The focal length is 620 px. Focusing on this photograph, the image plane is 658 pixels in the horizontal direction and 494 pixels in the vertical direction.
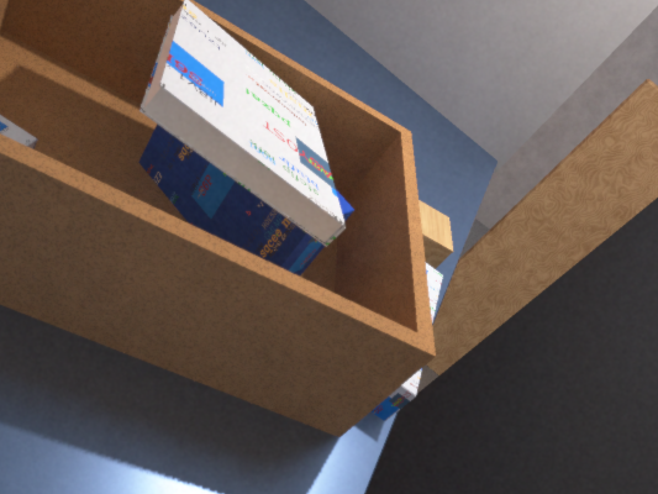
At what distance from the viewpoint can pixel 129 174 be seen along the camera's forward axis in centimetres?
54.5

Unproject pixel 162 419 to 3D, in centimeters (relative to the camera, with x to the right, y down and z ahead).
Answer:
(-11.2, 11.5, 41.0)

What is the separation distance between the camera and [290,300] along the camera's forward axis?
0.387 m

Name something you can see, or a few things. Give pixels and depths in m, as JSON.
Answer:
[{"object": "book", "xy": [242, 121], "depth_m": 0.415}]

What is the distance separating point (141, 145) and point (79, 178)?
0.246 m

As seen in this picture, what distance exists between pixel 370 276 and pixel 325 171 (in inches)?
4.25

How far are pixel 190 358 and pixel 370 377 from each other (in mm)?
127

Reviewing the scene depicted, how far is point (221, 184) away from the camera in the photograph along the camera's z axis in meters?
0.511

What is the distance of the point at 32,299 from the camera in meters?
0.397

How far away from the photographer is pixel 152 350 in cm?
42.4

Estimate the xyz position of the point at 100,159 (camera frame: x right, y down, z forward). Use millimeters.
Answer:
(-199, -75, 538)

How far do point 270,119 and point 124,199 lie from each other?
153mm

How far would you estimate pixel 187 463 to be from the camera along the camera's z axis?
0.399 m

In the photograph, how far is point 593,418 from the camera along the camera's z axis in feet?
2.423

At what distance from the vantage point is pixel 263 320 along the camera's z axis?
1.313 feet
